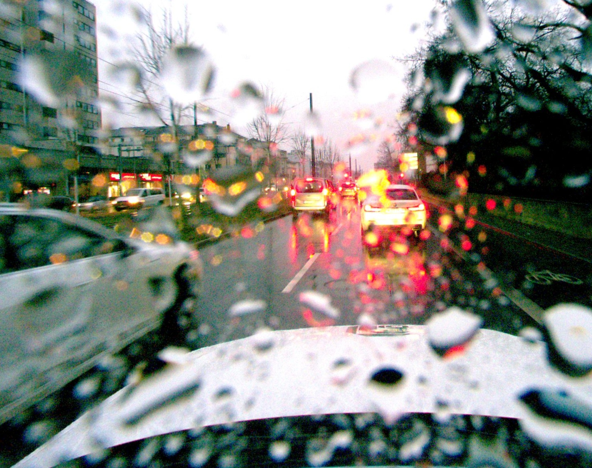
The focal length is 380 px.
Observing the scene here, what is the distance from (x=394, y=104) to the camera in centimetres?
4866

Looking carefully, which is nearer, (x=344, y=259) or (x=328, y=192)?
(x=344, y=259)

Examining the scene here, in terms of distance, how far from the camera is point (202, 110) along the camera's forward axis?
11640 mm

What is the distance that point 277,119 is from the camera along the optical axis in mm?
22097

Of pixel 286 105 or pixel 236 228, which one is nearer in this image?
pixel 236 228

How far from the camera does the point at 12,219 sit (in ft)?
9.72

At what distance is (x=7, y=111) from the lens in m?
58.8

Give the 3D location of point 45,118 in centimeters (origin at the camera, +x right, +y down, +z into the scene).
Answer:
(-3484, -1689, 6164)

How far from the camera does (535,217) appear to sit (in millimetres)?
10081

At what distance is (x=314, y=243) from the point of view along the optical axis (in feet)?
58.5

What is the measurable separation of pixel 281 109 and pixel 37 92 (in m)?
55.0

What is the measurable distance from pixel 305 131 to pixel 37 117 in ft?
160

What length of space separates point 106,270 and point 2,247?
2.72ft

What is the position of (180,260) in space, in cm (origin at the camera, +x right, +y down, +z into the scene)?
(-113, 25, 440)

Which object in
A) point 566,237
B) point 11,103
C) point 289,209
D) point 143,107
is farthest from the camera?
point 11,103

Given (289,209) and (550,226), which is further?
(289,209)

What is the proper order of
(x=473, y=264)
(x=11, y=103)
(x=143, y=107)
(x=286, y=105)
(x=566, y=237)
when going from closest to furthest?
(x=473, y=264) < (x=566, y=237) < (x=143, y=107) < (x=286, y=105) < (x=11, y=103)

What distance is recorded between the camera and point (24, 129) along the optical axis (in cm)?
6153

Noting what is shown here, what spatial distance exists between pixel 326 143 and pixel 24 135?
45878mm

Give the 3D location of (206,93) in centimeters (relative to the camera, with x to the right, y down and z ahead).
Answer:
(-254, -416, 1169)

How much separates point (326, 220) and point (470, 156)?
1038 cm

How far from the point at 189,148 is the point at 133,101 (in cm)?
4064

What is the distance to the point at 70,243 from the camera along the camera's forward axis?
3.23 meters
